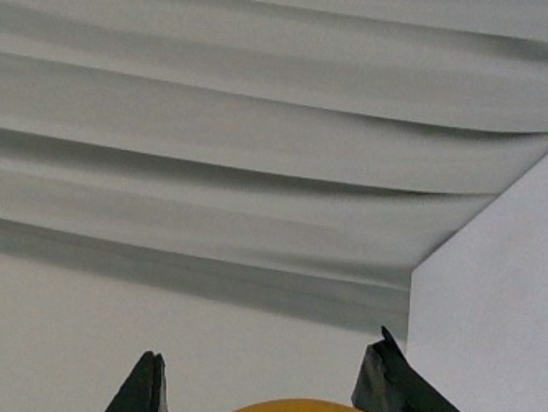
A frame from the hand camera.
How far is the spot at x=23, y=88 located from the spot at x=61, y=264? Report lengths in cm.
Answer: Close to 34.3 centimetres.
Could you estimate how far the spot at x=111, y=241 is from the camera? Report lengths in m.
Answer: I'd say 0.845 metres.
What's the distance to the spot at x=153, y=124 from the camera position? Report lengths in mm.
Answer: Depth: 569 millimetres.
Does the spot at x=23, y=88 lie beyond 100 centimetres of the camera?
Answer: nope
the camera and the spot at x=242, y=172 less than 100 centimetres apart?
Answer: yep
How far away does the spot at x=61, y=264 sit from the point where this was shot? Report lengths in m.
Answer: Looks like 0.817 metres.
